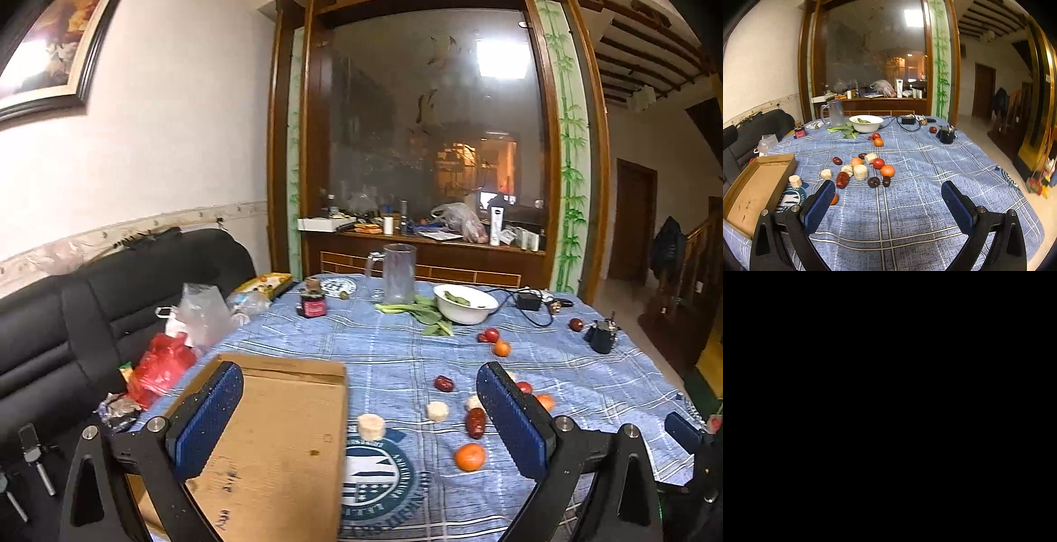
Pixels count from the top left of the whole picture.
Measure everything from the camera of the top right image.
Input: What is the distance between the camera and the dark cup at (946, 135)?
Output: Approximately 450 millimetres.
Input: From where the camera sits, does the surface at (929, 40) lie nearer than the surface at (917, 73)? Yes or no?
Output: Yes.
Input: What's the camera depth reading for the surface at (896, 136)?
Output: Approximately 523 millimetres.
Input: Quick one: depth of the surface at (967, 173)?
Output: Approximately 293 millimetres.
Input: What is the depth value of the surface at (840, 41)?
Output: Approximately 1012 millimetres.
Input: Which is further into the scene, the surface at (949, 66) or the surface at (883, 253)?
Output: The surface at (949, 66).
